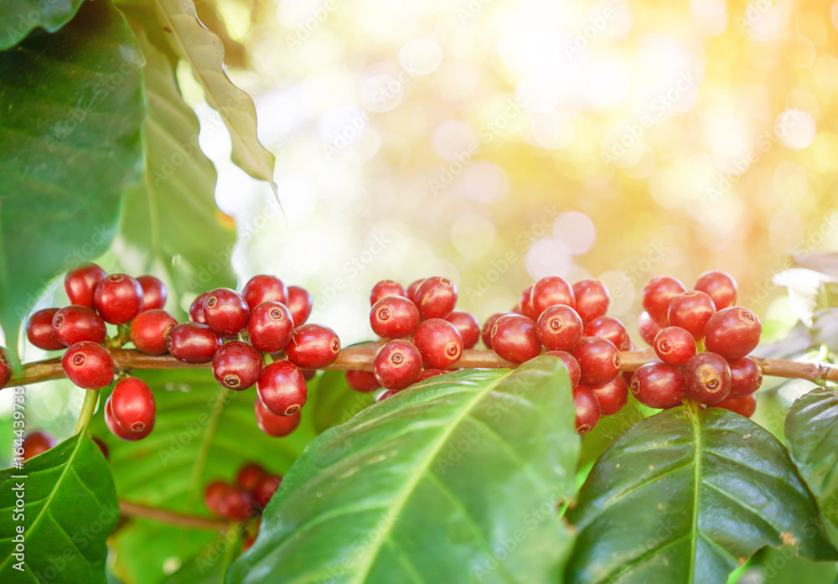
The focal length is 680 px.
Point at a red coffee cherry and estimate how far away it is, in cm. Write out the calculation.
Pixel: (732, 333)
Opposite edges: (704, 342), (761, 323)
Size in the image = √((761 - 704)² + (342 - 323)²) = 60 px
Actual size ≈ 1.5 cm
Depth = focal length · actual size / size in the image = 680 · 1.5 / 60 = 17.0 cm
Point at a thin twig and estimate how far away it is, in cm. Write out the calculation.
Pixel: (171, 517)
Opposite edges: (119, 508), (228, 527)
Size in the image = √((228 - 119)² + (527 - 508)²) = 111 px
Actual size ≈ 3.4 cm
Depth = focal length · actual size / size in the image = 680 · 3.4 / 111 = 20.8 cm
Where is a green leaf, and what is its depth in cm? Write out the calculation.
Pixel: (178, 191)
Opposite edges: (140, 30), (195, 289)
Size in the image = √((195 - 140)² + (289 - 30)²) = 265 px
Actual size ≈ 9.3 cm
Depth = focal length · actual size / size in the image = 680 · 9.3 / 265 = 23.9 cm
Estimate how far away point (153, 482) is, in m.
0.227
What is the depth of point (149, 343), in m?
0.171
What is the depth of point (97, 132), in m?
0.158
